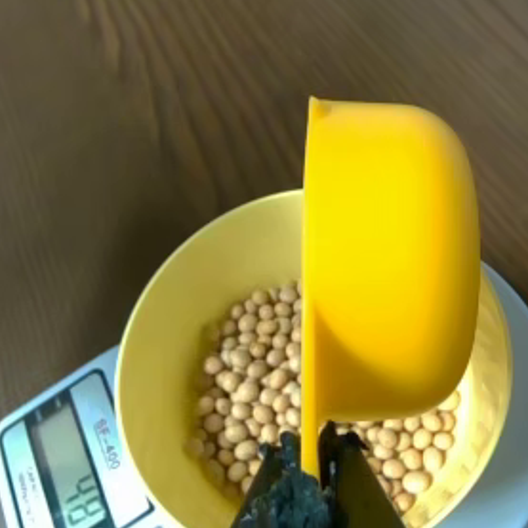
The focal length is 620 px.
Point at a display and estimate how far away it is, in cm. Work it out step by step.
Position in the image: (82, 511)
Opposite edges: (53, 414), (87, 527)
Apparent size = sqrt((87 - 53)^2 + (527 - 414)^2) = 118 px
Physical size: about 5.0 cm
Distance = focal length * physical size / apparent size = 620 * 5.0 / 118 = 26.3 cm
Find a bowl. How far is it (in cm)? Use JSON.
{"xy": [239, 256], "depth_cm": 22.4}
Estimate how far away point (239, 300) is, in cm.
23.3
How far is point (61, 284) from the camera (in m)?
0.320
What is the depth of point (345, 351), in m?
0.094
